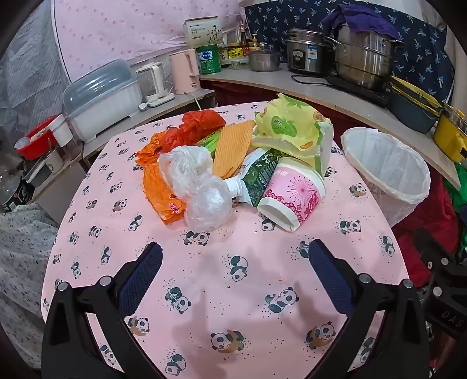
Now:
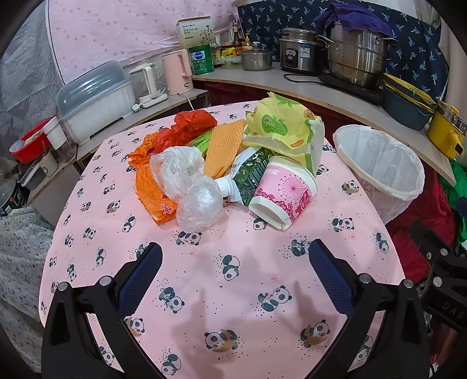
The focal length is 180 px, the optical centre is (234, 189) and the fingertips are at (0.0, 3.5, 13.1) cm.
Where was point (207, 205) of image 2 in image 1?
[217, 205]
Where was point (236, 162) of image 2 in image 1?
[245, 163]
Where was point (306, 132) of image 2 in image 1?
[316, 134]
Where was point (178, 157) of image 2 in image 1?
[186, 157]
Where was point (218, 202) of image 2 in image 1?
[228, 202]
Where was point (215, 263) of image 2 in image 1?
[223, 263]
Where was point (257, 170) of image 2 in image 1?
[266, 171]
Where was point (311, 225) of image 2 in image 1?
[319, 227]
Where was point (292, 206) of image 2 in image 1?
[301, 208]
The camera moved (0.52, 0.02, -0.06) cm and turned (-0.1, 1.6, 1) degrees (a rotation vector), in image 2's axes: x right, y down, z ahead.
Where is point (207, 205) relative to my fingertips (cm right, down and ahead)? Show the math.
Match in image 1: (217, 205)
Lens distortion: small
Without the rotation = (217, 205) rotated by (0.1, -1.6, -1) degrees = (212, 205)
Disparity in x = 212 - 207 = 5 px, too small to triangulate
Depth: about 20.0 cm
Right of the camera = (x - centre x) * depth / focal length = (207 - 234) * 20.0 / 180 = -3.0 cm
Down from the camera = (y - centre y) * depth / focal length = (205 - 189) * 20.0 / 180 = 1.8 cm
From the fingertips = (right, down, depth) - fingertips = (-3.0, 1.8, 20.0) - (0.0, 3.5, 13.1) = (-3.0, -1.7, 6.9) cm
Between the fingers? no
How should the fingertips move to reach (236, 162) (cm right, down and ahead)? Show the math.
Match in image 1: (245, 163)
Lens distortion: small
Without the rotation = (245, 163) rotated by (0.1, -1.6, -1) degrees = (240, 163)
Disparity in x = 240 - 236 = 4 px, too small to triangulate
Depth: about 25.9 cm
Right of the camera = (x - centre x) * depth / focal length = (236 - 234) * 25.9 / 180 = 0.3 cm
Down from the camera = (y - centre y) * depth / focal length = (162 - 189) * 25.9 / 180 = -3.9 cm
From the fingertips = (right, down, depth) - fingertips = (0.3, -3.9, 25.9) - (0.0, 3.5, 13.1) = (0.3, -7.4, 12.8) cm
Between the fingers? no
